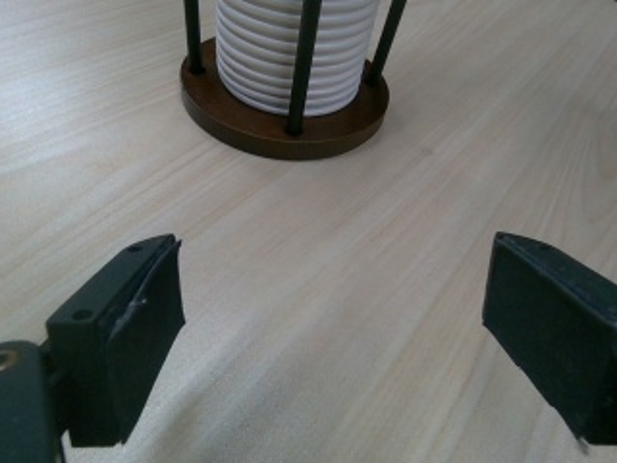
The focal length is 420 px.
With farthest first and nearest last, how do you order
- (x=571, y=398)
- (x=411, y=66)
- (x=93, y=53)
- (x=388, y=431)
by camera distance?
(x=411, y=66) → (x=93, y=53) → (x=388, y=431) → (x=571, y=398)

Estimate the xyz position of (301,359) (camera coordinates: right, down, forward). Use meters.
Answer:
(-0.002, 0.041, 0.133)

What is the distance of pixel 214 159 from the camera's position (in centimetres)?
18.4

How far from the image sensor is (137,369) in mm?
69

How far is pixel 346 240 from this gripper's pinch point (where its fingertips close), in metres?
0.055

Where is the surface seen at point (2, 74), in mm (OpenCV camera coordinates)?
(-148, -76, 196)

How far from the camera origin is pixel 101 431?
0.061 m

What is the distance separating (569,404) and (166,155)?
0.165 m

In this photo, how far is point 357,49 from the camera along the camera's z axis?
185mm

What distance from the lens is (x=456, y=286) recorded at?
0.163 meters

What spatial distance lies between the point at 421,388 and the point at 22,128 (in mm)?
191

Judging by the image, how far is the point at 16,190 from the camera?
6.08 inches

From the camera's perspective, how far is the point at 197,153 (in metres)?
0.185

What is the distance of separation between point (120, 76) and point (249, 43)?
82 millimetres

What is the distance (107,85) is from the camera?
0.205 m

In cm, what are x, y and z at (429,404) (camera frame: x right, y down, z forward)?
(3.7, 5.4, 13.1)

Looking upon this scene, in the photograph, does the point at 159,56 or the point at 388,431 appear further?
the point at 159,56

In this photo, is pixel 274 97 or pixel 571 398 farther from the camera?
pixel 274 97

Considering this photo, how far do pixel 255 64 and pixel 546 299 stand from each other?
147 millimetres

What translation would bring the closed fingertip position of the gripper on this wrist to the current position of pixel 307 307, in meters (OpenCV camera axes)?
(-0.006, 0.019, 0.032)

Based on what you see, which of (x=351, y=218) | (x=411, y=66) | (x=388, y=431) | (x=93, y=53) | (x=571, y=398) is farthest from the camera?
(x=411, y=66)

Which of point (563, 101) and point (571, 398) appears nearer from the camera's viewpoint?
point (571, 398)

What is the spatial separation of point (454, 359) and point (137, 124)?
0.165 meters

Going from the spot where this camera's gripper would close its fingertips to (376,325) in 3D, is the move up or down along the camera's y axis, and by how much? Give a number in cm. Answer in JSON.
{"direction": "down", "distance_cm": 2.5}

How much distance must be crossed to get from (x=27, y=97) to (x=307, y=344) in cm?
17.2

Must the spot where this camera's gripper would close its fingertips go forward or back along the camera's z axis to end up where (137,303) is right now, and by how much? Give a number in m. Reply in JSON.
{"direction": "back", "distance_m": 0.045}

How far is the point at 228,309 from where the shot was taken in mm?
140
